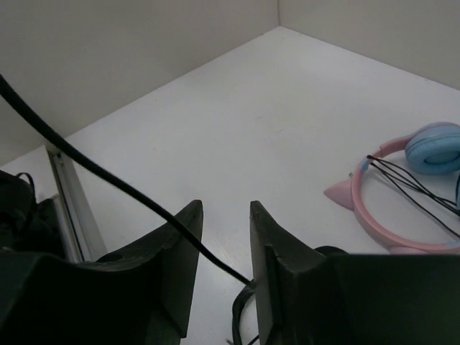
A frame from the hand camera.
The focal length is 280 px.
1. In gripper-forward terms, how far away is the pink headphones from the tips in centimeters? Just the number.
19.1
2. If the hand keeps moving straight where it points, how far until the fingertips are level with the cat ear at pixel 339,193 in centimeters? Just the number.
16.7
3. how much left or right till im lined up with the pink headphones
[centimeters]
27.5 to the right
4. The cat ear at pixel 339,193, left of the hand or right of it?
right
